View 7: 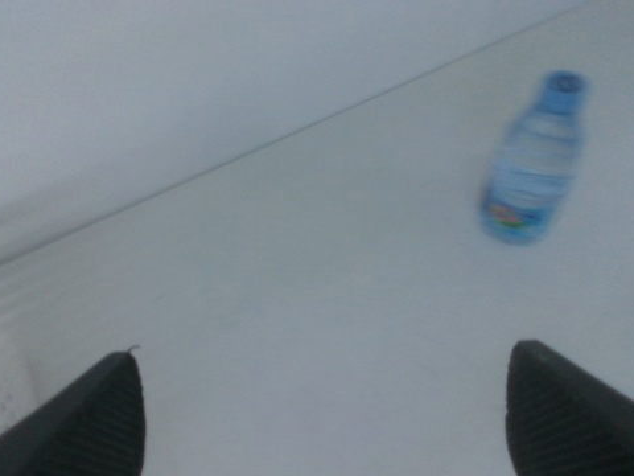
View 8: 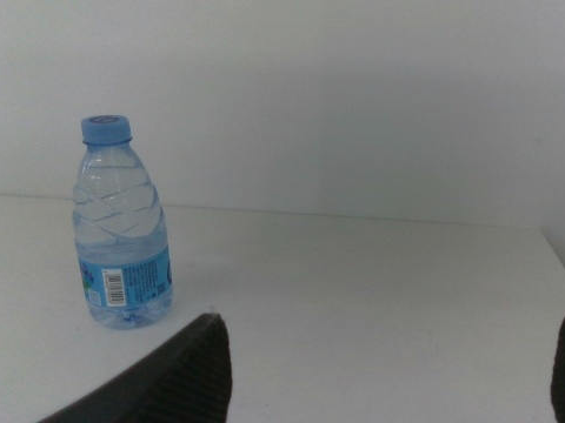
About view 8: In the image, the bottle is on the left.
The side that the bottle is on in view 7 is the right.
